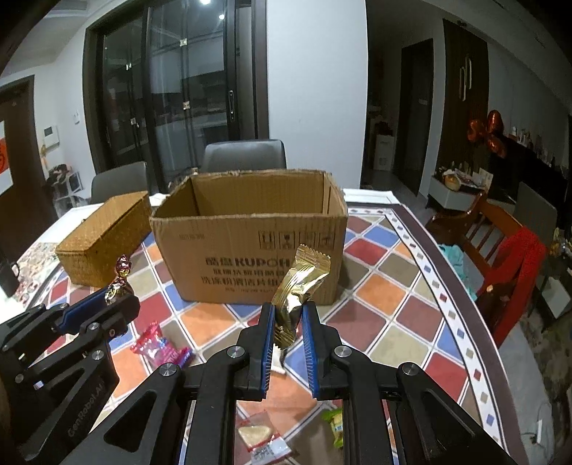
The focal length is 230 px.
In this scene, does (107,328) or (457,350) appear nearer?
(107,328)

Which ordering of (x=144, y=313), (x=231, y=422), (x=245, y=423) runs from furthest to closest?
(x=144, y=313) → (x=245, y=423) → (x=231, y=422)

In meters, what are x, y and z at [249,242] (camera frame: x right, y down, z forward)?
(-0.040, 0.010, 0.245)

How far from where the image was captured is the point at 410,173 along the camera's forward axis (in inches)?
106.00

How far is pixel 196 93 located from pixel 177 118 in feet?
0.774

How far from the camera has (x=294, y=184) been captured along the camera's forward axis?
0.358m

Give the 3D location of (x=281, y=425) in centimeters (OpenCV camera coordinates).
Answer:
(-0.6, 19.8, 17.0)

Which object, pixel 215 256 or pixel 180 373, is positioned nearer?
pixel 180 373

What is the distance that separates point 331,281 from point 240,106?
139.0 cm

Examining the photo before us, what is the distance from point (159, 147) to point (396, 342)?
6.050 ft

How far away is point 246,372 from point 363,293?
294mm

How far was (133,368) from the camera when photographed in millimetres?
209

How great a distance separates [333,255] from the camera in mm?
253

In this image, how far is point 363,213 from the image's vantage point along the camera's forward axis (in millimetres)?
551

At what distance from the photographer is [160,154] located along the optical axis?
1.495 meters

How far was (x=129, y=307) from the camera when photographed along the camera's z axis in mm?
120

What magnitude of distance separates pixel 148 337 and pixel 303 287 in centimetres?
23.6

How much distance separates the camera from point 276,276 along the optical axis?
273mm

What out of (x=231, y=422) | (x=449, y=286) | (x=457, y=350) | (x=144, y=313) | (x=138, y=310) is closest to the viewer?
(x=231, y=422)

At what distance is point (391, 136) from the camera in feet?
9.724

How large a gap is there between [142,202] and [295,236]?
430mm

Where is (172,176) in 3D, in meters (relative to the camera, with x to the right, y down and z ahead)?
(-0.900, -0.462, 1.603)
